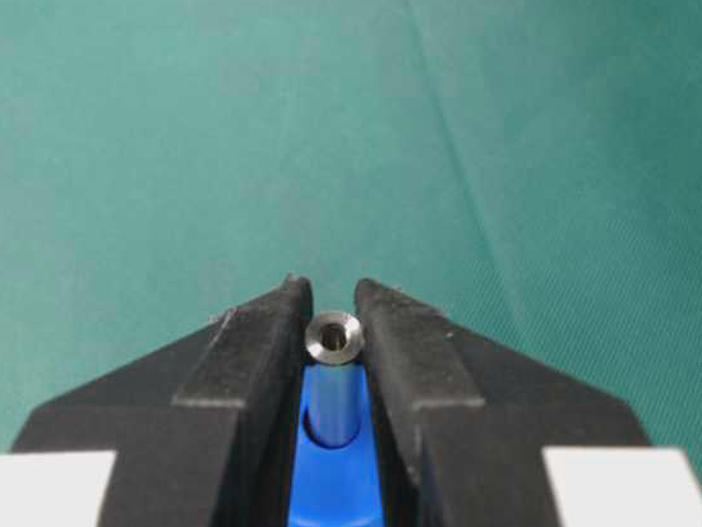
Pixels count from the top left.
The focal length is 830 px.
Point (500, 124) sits 30.0 cm from the camera.
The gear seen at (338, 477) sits 18.0 cm from the camera.
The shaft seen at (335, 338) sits 13.9 cm from the camera.
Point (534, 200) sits 28.5 cm from the camera.
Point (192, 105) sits 29.3 cm from the camera.
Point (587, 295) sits 26.9 cm from the camera.
